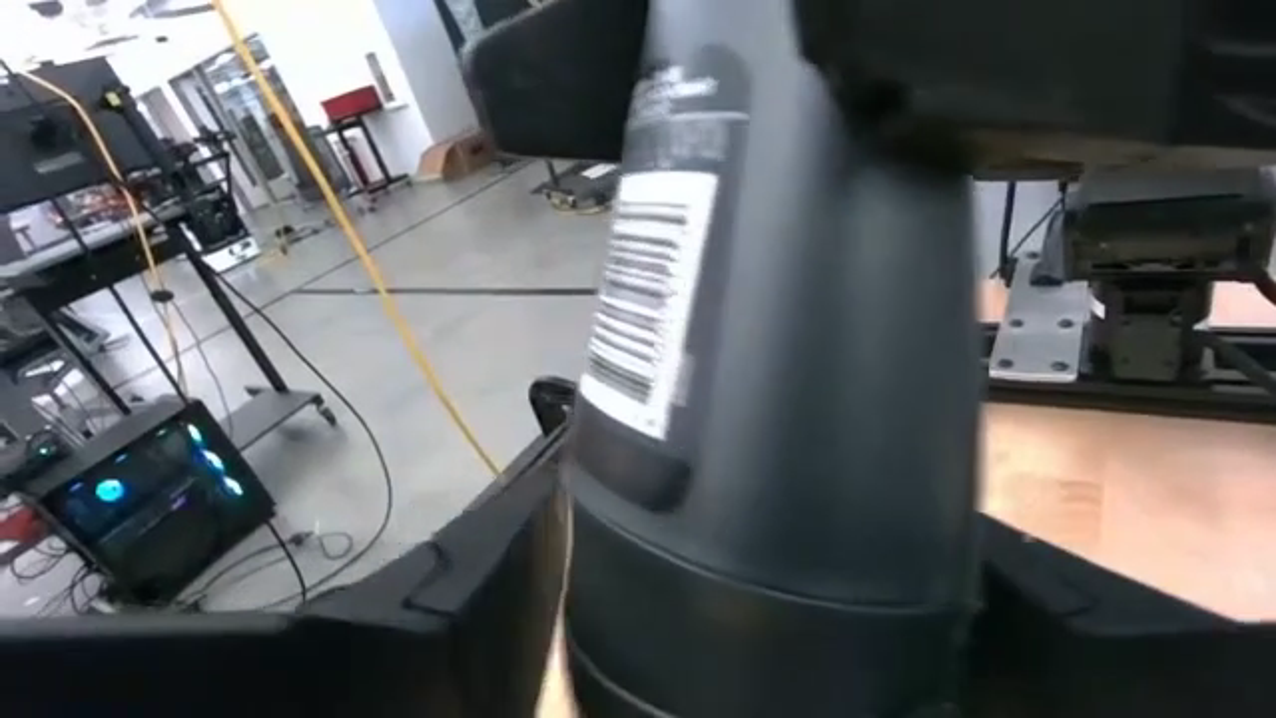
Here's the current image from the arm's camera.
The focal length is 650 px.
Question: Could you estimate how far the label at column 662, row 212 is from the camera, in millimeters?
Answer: about 59 mm

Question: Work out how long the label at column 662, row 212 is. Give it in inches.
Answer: about 0.9 in

